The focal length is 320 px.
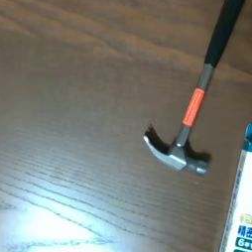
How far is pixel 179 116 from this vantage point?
1.030ft

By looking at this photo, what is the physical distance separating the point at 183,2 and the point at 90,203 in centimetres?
22.0

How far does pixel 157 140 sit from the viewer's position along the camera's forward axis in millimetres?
317

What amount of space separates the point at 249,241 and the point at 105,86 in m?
0.20

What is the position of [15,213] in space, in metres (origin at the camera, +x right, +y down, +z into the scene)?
(-0.116, 0.092, 0.337)

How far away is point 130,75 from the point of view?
318 millimetres

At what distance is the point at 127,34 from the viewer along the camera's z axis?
1.040 feet

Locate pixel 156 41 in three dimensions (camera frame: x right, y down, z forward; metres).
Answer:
(0.029, -0.083, 0.314)

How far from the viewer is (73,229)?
33.0 cm

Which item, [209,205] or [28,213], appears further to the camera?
[28,213]

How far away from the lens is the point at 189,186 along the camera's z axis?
31.6cm

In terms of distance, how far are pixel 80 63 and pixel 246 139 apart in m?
0.18

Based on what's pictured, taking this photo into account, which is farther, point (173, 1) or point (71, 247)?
point (71, 247)

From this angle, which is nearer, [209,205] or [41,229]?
[209,205]

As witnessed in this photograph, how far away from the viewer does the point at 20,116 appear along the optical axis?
1.091ft

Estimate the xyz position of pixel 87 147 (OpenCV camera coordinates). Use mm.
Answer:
(-39, 21, 326)

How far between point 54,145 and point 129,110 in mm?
84

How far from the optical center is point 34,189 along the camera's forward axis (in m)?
0.33

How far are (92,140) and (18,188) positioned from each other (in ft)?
0.31

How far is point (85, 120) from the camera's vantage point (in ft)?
1.07

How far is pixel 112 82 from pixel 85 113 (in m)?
0.04
